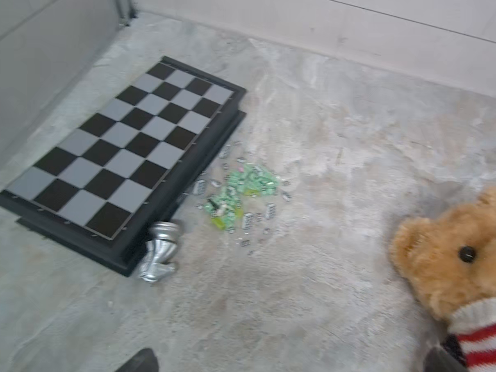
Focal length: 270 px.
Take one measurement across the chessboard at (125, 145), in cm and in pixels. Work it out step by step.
Actual size ≈ 24.8 cm
Edges: (56, 241), (184, 64)
Size in the image = √((184 - 56)² + (241 - 64)²) = 218 px
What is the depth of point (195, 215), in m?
0.298
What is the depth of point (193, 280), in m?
0.265
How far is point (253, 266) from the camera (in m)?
0.280
